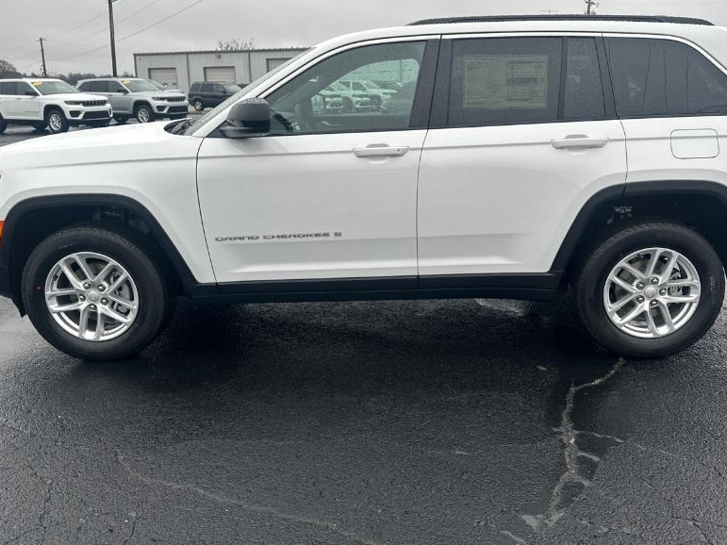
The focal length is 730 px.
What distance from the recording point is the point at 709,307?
4256 millimetres

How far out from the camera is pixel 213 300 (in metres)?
4.48

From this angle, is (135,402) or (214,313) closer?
(135,402)

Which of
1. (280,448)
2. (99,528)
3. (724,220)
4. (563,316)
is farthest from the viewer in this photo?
(563,316)

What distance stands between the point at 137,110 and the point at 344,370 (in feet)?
89.3

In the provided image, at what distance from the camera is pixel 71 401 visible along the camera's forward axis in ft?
13.5

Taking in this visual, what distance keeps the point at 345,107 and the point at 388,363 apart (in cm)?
157

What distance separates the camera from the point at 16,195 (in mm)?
4324

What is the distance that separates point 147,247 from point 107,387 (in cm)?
85

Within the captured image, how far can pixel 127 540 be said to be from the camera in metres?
2.84

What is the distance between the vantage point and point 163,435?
145 inches

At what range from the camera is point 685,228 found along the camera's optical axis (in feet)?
13.9

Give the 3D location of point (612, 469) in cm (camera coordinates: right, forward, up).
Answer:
(112, 322, -88)

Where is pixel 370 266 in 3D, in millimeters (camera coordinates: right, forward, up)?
(41, 4319, 36)

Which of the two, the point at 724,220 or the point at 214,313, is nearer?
the point at 724,220

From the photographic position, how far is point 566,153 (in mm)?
4084

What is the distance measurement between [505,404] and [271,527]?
153cm

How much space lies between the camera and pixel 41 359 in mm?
4762

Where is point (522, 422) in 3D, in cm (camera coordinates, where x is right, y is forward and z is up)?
(81, 367, -77)

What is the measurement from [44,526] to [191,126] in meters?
2.50

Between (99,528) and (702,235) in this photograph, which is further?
(702,235)

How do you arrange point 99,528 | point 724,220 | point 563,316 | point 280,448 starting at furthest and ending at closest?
point 563,316 → point 724,220 → point 280,448 → point 99,528

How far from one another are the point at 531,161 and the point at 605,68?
29.3 inches
